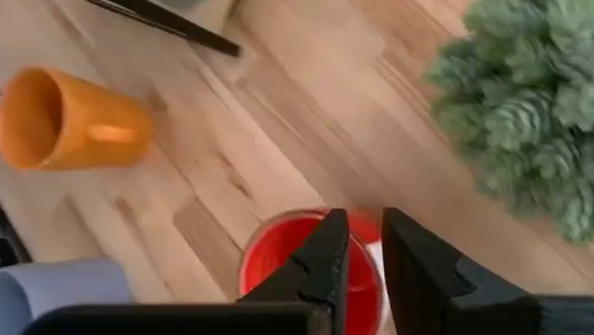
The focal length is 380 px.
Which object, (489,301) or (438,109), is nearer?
(489,301)

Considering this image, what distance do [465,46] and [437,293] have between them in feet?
0.56

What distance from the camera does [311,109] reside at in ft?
1.07

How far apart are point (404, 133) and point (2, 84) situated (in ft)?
1.67

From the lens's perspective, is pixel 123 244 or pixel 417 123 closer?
pixel 417 123

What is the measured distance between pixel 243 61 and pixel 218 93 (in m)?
0.04

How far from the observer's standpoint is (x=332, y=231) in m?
0.09

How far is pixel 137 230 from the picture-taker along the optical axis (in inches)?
15.87

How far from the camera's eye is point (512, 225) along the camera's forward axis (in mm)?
258

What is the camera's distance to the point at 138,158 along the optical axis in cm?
39.6

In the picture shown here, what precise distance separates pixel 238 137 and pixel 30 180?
0.29 m

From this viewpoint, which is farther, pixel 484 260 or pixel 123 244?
pixel 123 244

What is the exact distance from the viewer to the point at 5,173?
0.50m

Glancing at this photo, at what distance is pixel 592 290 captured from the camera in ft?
0.77

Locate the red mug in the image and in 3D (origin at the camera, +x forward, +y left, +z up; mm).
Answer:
(274, 256), at (229, 13, -53)

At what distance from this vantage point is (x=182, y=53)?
0.39m

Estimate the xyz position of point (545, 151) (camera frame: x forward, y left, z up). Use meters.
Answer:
(0.153, -0.107, 0.007)

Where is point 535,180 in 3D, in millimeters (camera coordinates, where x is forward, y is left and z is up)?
(166, -111, -6)
